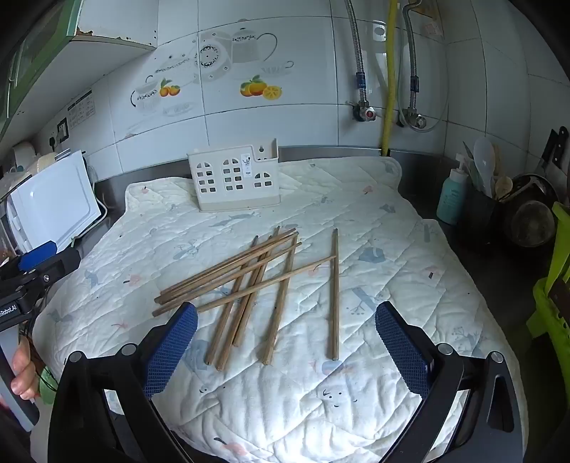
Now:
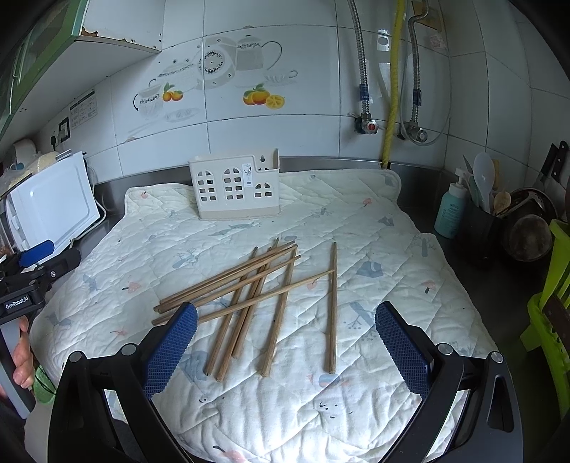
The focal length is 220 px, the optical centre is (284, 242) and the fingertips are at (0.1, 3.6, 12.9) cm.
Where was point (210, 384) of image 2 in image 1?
[210, 373]
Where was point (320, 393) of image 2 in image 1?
[323, 381]
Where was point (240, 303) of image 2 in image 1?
[241, 291]
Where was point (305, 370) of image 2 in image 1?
[307, 357]
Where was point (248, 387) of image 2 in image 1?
[249, 376]
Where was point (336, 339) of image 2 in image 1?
[339, 326]
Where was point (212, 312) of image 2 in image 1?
[213, 300]
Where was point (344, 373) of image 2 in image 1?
[348, 360]
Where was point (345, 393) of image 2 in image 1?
[349, 381]
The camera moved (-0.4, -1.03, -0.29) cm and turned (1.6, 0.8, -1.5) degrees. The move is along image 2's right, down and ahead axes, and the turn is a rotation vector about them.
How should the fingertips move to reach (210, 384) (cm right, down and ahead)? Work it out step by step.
Same point in image 1: (210, 373)
Lens distortion: too large to triangulate
Estimated depth ~ 18.1 cm
Right of the camera ~ -7.6 cm
Down from the camera ~ 14.5 cm
Offset = (right, down, depth) - fingertips = (-7.6, 14.5, 18.1) - (0.1, 3.6, 12.9) = (-7.7, 10.9, 5.2) cm
Is that point where the fingertips would close? no
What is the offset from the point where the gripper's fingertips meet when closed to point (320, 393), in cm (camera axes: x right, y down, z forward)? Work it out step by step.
Same point in image 1: (323, 381)
Lens distortion: too large to triangulate
Estimated depth ~ 17.3 cm
Right of the camera ~ 3.5 cm
Down from the camera ~ 14.6 cm
Offset = (right, down, depth) - fingertips = (3.5, 14.6, 17.3) - (0.1, 3.6, 12.9) = (3.4, 11.0, 4.4) cm
Is that point where the fingertips would close? no
